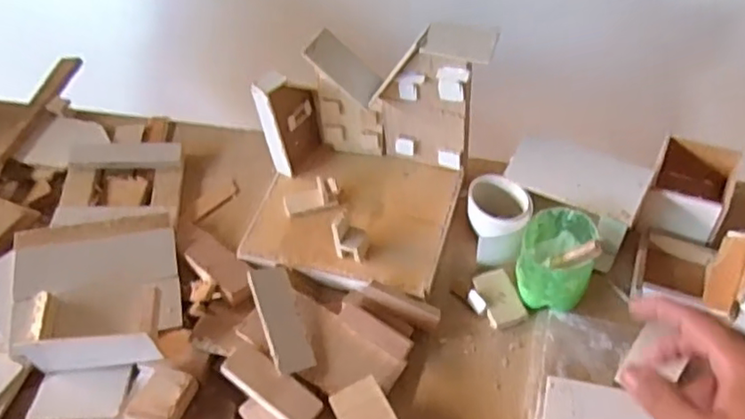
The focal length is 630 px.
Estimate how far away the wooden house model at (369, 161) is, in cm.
53.5
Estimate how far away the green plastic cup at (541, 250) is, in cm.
50.7
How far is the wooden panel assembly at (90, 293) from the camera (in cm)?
53.1
